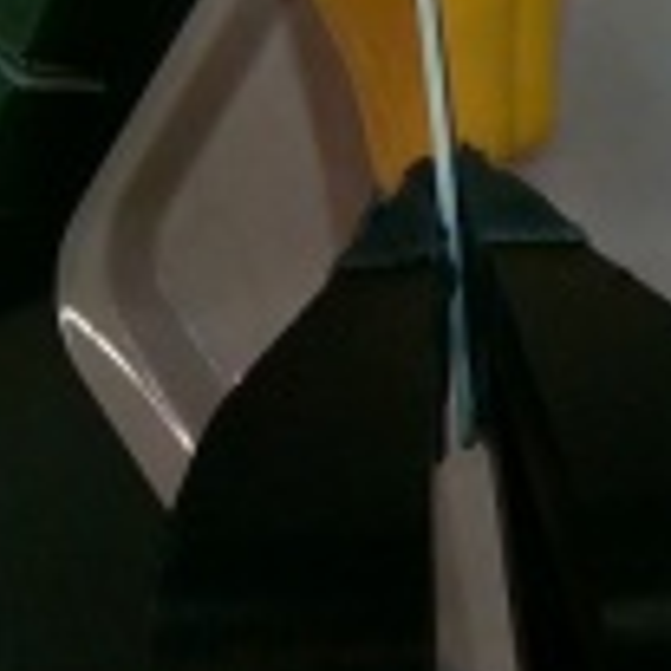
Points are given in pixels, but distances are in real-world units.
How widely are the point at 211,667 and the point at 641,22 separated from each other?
0.16m

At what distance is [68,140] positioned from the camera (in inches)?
8.57

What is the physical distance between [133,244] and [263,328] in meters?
0.03

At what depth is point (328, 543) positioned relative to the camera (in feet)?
0.25

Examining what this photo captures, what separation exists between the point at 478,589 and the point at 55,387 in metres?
0.10

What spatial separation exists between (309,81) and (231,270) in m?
0.03

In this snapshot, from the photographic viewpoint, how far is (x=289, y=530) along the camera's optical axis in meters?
0.08

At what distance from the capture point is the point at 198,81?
0.21 m

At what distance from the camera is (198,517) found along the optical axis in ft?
0.25

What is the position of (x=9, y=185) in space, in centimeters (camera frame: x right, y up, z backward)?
(-6.4, 2.2, -20.4)

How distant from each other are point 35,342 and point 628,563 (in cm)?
18.1

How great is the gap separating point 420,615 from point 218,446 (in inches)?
0.78

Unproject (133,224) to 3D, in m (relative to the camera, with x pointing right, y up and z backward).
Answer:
(-0.042, 0.018, -0.217)

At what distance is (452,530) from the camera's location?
0.699 ft

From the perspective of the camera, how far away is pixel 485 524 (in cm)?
21.2

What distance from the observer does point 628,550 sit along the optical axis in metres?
0.07

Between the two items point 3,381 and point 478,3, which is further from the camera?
point 3,381

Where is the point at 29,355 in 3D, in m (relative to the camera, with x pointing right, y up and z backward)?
(-0.067, -0.003, -0.233)

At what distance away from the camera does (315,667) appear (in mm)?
75
